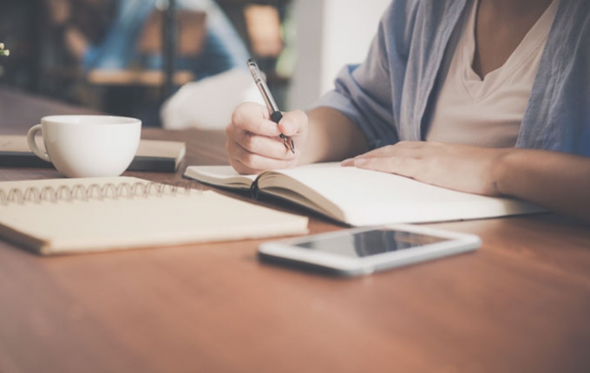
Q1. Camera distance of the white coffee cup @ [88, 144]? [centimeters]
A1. The white coffee cup @ [88, 144] sits about 86.2 cm away.

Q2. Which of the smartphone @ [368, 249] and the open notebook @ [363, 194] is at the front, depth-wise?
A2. The smartphone is nearer the lens.

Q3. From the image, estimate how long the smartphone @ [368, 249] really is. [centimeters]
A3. Somewhere around 15.0 cm.

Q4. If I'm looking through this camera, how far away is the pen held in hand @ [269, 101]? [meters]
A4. 0.933 m from the camera.

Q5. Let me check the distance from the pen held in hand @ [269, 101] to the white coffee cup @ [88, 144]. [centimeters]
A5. roughly 18.1 cm

